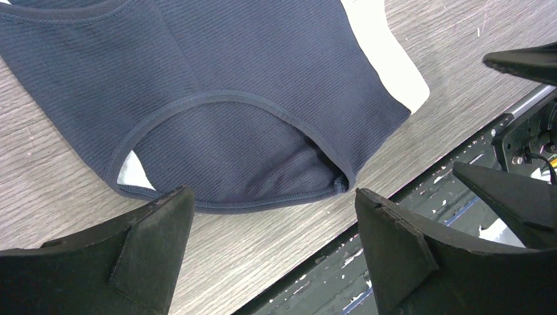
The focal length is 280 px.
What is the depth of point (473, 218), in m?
0.32
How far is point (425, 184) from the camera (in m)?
0.28
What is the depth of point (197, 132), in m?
0.19
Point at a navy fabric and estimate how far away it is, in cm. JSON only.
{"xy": [230, 88], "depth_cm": 19.4}
